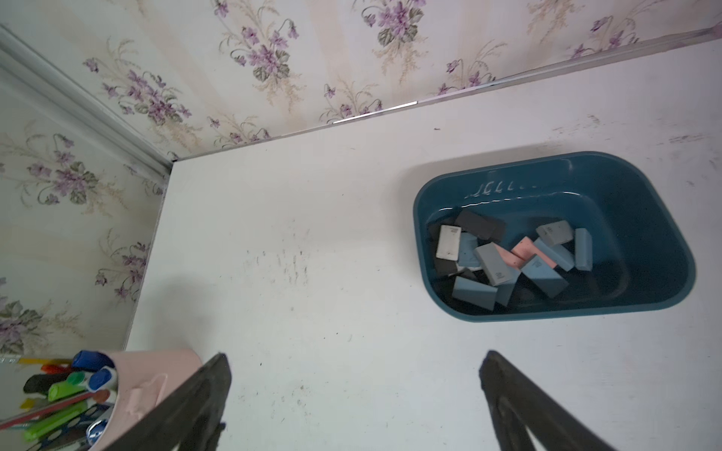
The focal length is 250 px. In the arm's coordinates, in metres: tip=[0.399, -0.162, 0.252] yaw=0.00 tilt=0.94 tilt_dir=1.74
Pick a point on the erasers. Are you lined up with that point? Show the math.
Erasers: at (496, 265)
Where the gripper would land, going straight down: (400, 357)
Gap right in the picture ~ 0.119 m
Gap up in the picture ~ 0.091 m
Picture right, in the arm's axes = (cos(yaw), sin(yaw)) = (cos(0.00), sin(0.00)) = (1.000, 0.000)
Picture up, in the arm's axes = (-sin(yaw), cos(yaw)) = (0.000, 1.000)
Move = gap right * picture right + gap up * picture up = 0.119 * (1.000, 0.000) + 0.091 * (0.000, 1.000) = (0.119, 0.091) m
New position = tip + move = (0.399, -0.162) + (0.119, 0.091) = (0.518, -0.071) m
Distance to move = sqrt(0.119**2 + 0.091**2) = 0.150 m
Lined up (within 0.02 m)? 0.150 >= 0.02, so no
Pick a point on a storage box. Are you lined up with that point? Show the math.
Storage box: at (645, 234)
Where the gripper would land, going straight down: (400, 357)
Gap right in the picture ~ 0.266 m
Gap up in the picture ~ 0.110 m
Picture right, in the arm's axes = (cos(yaw), sin(yaw)) = (cos(0.00), sin(0.00)) = (1.000, 0.000)
Picture up, in the arm's axes = (-sin(yaw), cos(yaw)) = (0.000, 1.000)
Move = gap right * picture right + gap up * picture up = 0.266 * (1.000, 0.000) + 0.110 * (0.000, 1.000) = (0.266, 0.110) m
New position = tip + move = (0.399, -0.162) + (0.266, 0.110) = (0.665, -0.052) m
Distance to move = sqrt(0.266**2 + 0.110**2) = 0.288 m
Lined up (within 0.02 m)? 0.288 >= 0.02, so no
